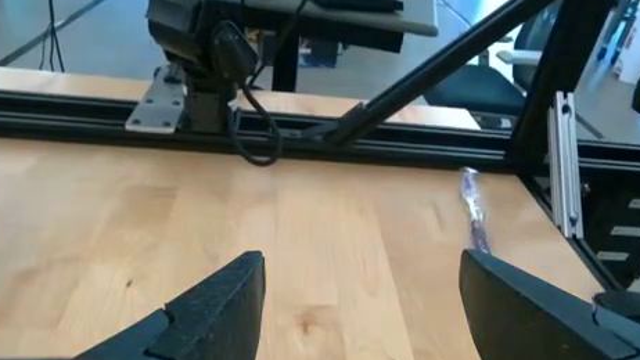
Input: What's nearer the camera in this picture, the spot at pixel (550,309) or the spot at pixel (392,89)? Tell me briefly.
Output: Closer: the spot at pixel (550,309)
Input: What depth would a depth sensor at the camera report for the spot at pixel (520,319) in centimeters? Round it. Tell me briefly.
Output: Somewhere near 8 centimeters.
Input: What is the Euclidean distance between the spot at pixel (407,305) and the spot at pixel (520,319) in centimeters? Round it. Tell me briefly.
Output: Just about 27 centimeters.
